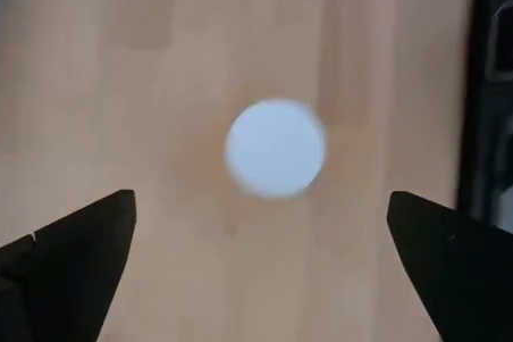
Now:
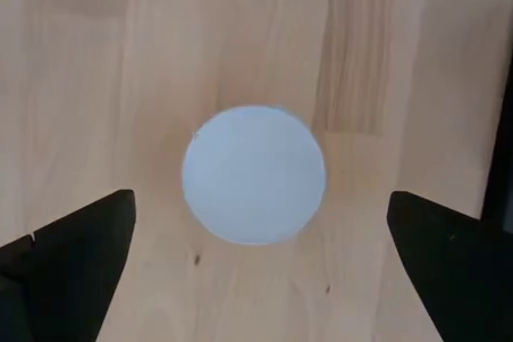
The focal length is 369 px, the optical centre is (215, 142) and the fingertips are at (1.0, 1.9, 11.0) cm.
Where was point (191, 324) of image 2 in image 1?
[229, 284]
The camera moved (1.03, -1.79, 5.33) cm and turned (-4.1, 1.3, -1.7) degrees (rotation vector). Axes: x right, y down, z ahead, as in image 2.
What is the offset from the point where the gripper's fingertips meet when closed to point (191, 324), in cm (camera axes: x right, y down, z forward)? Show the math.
Same point in image 1: (229, 284)
Lens distortion: small
With the camera's turn undone = (229, 284) rotated by (4.1, -1.3, 1.7) degrees = (217, 255)
Parallax in y = 255 - 324 = -69 px
Pixels from centre = 255 - 142 = 113 px
Depth = (focal length · move down - pixels from centre · move ahead) / parallax = (369 · (-1.79) - 113 · 5.33) / (-69) = (-660.51 - 602.29) / (-69) = -1262.8 / (-69) = 18.3 cm
Right of the camera = (x - centre x) · depth / focal length = (191 - 215) · 18.3 / 369 = -1.2 cm
Down from the camera = (y - centre y) · depth / focal length = (324 - 142) · 18.3 / 369 = 9.0 cm
From the fingertips = (right, down, depth) - fingertips = (-1.2, 9.0, 18.3) - (1.0, 1.9, 11.0) = (-2.2, 7.1, 7.3) cm
Is that point where the fingertips would close? no
